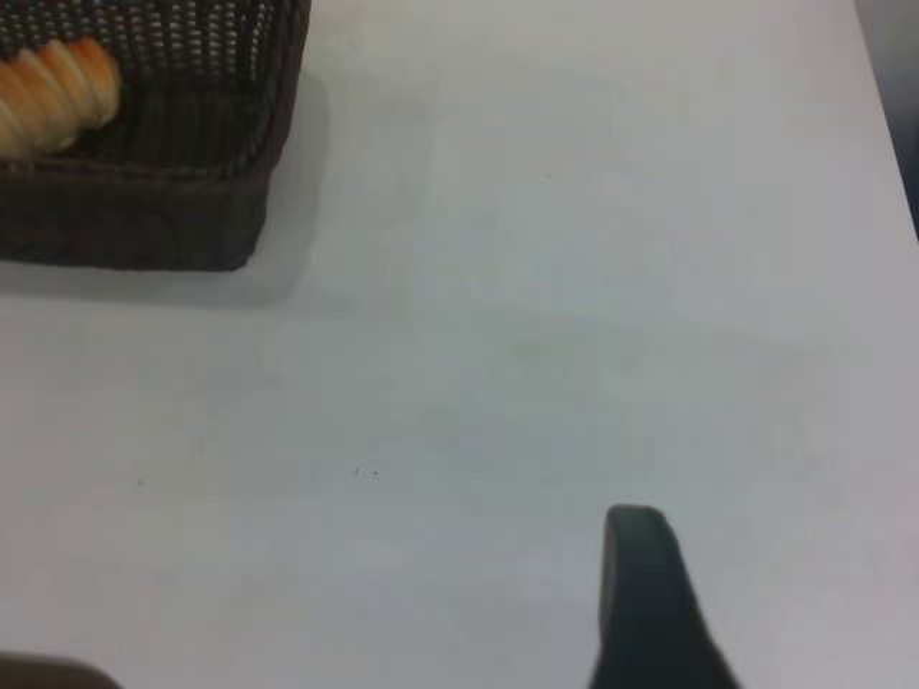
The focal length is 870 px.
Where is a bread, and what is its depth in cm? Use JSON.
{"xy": [59, 94], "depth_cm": 47.7}
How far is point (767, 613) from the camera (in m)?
0.433
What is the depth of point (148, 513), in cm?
43.5
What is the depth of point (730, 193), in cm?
57.0
